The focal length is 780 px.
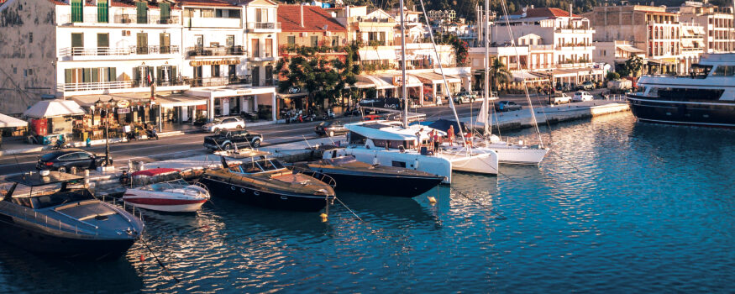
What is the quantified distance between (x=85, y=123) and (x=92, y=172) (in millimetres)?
13816

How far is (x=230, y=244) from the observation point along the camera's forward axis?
3347 centimetres

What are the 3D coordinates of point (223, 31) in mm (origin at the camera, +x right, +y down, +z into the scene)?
(-12492, -10045, 67625)

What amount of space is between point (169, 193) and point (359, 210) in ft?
31.4

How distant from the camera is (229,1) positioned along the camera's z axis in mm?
69250

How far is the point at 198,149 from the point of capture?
169 feet

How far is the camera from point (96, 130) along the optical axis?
180 ft

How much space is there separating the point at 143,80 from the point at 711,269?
44.4m

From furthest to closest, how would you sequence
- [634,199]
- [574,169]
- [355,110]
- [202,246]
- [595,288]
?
[355,110] → [574,169] → [634,199] → [202,246] → [595,288]

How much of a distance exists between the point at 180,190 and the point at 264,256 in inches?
307

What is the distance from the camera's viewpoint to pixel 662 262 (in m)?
30.9

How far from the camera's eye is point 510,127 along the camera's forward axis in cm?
6975

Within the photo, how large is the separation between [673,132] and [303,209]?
151 ft

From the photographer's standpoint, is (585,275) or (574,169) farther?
(574,169)

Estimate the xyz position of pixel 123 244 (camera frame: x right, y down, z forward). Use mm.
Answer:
(-9300, 3736, 29688)

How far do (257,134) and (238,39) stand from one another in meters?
17.2

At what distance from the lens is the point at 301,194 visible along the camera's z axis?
37.6 metres

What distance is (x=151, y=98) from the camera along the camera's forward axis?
58.8m

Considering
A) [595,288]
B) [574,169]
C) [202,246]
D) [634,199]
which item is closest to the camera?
[595,288]

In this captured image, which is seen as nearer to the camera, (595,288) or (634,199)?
(595,288)

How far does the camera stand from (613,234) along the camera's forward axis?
3494cm

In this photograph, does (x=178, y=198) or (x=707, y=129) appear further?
(x=707, y=129)

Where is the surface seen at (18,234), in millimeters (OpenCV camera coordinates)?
(-14043, 3528, 31250)
